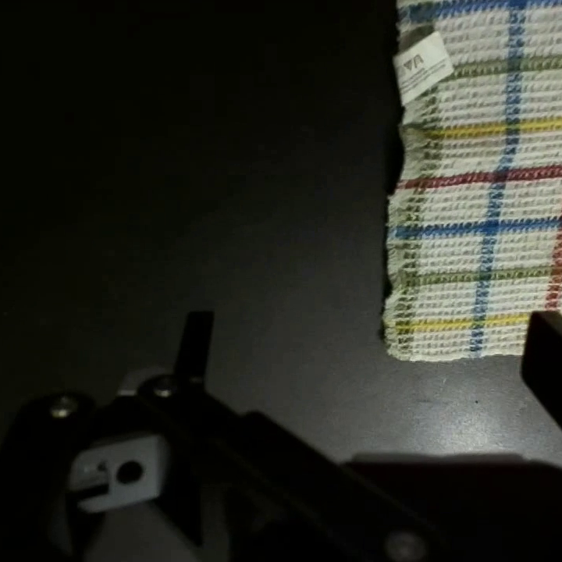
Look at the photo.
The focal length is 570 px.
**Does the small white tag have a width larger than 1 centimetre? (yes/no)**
Yes

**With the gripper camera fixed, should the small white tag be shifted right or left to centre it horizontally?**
Left

